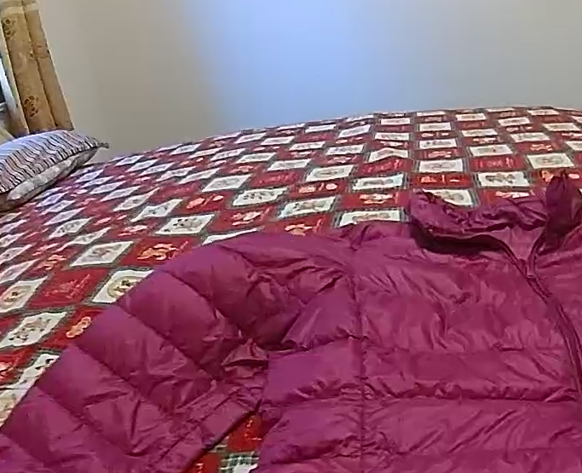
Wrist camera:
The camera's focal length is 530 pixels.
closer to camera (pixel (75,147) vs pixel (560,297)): pixel (560,297)
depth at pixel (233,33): 2.2 meters
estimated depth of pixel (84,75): 2.2 meters
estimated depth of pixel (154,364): 0.4 meters
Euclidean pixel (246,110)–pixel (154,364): 2.0 meters
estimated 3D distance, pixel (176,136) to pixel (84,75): 0.6 meters
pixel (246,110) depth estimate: 2.3 meters
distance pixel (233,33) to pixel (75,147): 0.9 meters
